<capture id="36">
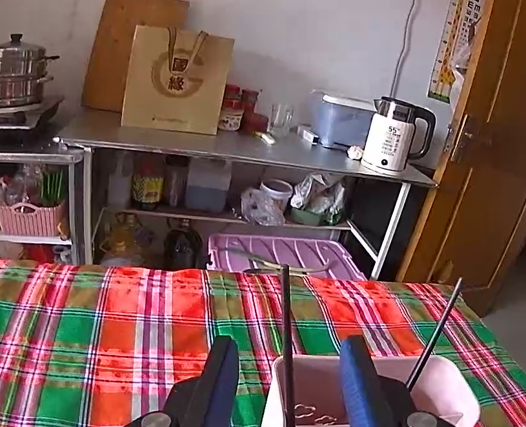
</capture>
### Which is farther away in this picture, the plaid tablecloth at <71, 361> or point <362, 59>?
point <362, 59>

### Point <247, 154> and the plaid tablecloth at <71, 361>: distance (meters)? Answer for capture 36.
approx. 0.85 m

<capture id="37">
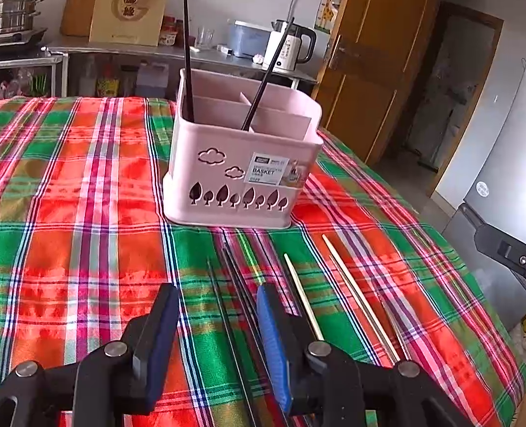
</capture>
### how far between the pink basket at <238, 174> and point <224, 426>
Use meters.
approx. 0.22 m

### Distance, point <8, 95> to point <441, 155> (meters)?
approx. 4.40 m

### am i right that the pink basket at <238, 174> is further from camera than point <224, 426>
yes

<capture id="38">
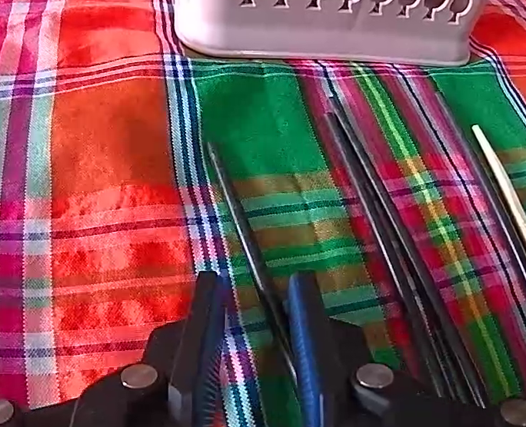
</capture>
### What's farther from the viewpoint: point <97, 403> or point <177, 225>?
point <177, 225>

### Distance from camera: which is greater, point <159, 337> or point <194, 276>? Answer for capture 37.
point <194, 276>

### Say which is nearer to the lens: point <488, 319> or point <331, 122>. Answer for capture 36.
point <331, 122>

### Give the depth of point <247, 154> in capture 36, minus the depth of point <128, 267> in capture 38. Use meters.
1.00 m

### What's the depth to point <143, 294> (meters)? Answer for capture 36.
approx. 0.49 m

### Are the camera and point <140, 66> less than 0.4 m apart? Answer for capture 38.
yes

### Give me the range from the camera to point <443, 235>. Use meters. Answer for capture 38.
approx. 0.15 m

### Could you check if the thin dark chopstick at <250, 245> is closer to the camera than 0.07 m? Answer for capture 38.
no

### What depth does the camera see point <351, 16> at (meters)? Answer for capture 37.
approx. 1.18 m

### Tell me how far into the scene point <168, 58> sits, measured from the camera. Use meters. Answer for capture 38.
approx. 0.17 m

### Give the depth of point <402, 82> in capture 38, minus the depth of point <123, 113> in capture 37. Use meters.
-0.28 m

